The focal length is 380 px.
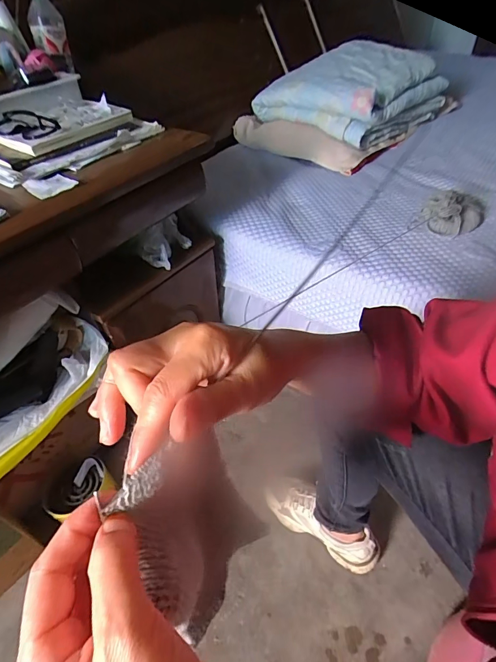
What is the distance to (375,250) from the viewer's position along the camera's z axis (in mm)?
740

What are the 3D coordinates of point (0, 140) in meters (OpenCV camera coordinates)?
(-0.423, -0.324, 0.646)

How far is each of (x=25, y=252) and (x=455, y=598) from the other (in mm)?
950

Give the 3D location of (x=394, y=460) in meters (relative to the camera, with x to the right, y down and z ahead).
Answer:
(0.175, 0.154, 0.451)

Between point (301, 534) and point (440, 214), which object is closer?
point (440, 214)

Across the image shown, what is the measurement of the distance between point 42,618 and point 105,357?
1.952 ft

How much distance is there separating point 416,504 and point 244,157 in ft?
3.361

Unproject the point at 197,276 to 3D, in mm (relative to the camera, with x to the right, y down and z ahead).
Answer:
(-123, -133, 921)

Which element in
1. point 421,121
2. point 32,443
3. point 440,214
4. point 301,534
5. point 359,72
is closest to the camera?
point 32,443

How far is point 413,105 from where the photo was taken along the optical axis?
110.0cm

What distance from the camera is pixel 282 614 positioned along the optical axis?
721mm

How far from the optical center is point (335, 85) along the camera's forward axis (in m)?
1.010

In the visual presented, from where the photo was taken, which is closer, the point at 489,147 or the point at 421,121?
the point at 489,147

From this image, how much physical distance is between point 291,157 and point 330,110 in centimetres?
15.1

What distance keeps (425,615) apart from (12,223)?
95.0 centimetres

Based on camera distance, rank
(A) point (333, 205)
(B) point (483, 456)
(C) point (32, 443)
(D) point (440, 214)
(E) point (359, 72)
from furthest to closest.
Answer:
1. (E) point (359, 72)
2. (A) point (333, 205)
3. (D) point (440, 214)
4. (C) point (32, 443)
5. (B) point (483, 456)

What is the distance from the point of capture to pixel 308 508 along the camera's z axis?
76.3 centimetres

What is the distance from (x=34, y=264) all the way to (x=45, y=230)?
0.062 meters

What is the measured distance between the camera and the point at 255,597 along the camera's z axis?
29.23 inches

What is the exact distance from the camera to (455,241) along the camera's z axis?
2.402 feet

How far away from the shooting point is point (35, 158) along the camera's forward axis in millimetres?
613

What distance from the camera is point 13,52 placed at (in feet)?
2.470

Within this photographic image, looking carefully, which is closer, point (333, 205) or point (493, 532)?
point (493, 532)
